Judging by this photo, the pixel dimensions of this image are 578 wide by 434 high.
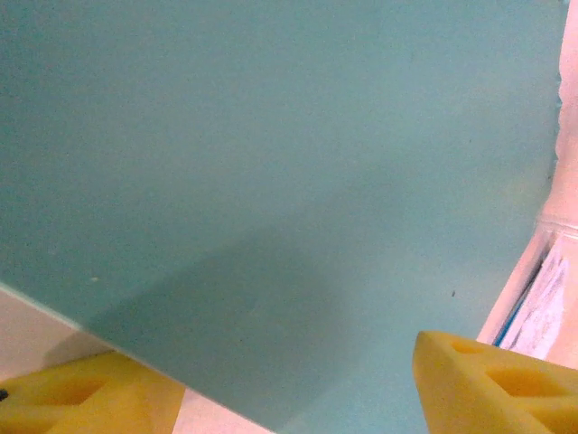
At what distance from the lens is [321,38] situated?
0.09 metres

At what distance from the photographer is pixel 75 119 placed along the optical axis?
6.1cm

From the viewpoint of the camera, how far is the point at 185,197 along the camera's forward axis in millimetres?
78

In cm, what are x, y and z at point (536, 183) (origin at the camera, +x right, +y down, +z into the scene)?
(17.1, -2.3, 24.3)

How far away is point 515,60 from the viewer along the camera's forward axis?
0.555 feet

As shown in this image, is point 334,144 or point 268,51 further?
point 334,144

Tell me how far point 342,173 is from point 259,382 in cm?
6.9

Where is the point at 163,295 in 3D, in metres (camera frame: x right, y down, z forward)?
(-0.029, 0.018, 0.081)

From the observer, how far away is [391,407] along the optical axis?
175mm

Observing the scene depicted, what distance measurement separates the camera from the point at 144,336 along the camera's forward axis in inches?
3.15

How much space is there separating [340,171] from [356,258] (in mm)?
33

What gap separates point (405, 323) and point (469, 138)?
8.7 cm

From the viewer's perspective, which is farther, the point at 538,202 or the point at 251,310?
the point at 538,202

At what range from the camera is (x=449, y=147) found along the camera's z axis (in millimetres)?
148

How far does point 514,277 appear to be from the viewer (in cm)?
27.5

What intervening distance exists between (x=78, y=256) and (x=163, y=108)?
1.30 inches

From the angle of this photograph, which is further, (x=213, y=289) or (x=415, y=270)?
(x=415, y=270)
